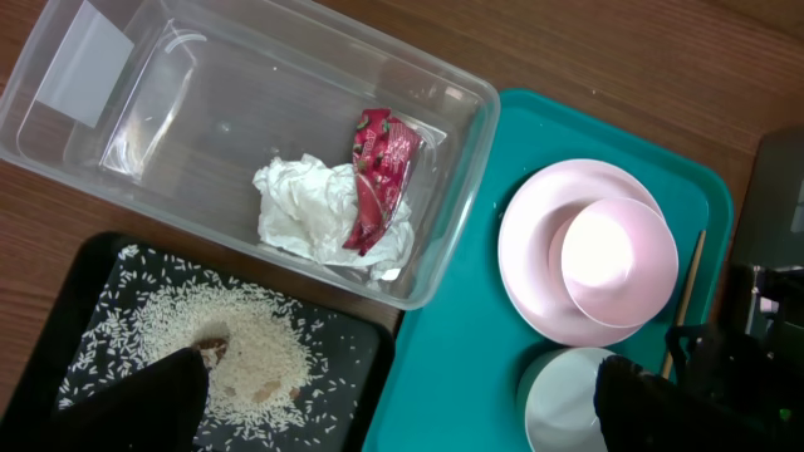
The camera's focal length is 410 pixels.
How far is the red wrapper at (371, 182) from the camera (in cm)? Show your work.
Actual span ≈ 12.2 cm
Opposite edges: (348, 248), (395, 118)
Span in pixels = √((395 - 348)² + (248 - 118)²) = 138 px
Depth = focal length · actual span / span in pixels = 410 · 12.2 / 138 = 36.2 cm
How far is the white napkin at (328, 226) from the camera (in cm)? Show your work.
Actual span ≈ 8.9 cm
Opposite edges: (318, 263), (347, 165)
Span in pixels = √((347 - 318)² + (263 - 165)²) = 102 px
Depth = focal length · actual span / span in pixels = 410 · 8.9 / 102 = 35.8 cm
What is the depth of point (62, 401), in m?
0.346
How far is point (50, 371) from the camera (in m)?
0.341
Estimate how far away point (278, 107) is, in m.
0.385
